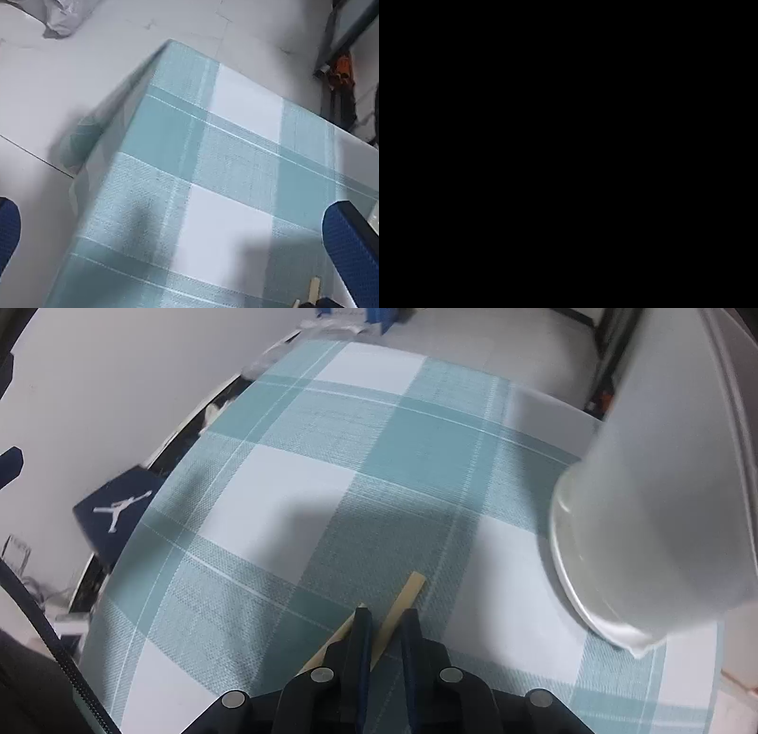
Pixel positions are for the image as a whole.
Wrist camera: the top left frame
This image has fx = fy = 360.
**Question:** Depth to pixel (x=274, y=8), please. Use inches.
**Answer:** 53.9

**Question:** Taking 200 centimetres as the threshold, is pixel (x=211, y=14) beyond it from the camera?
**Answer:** No

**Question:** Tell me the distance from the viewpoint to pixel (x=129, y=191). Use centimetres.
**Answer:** 24.6

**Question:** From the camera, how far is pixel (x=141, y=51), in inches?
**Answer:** 36.5

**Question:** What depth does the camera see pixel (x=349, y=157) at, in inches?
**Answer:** 14.4

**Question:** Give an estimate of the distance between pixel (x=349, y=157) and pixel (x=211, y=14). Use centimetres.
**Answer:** 92.2

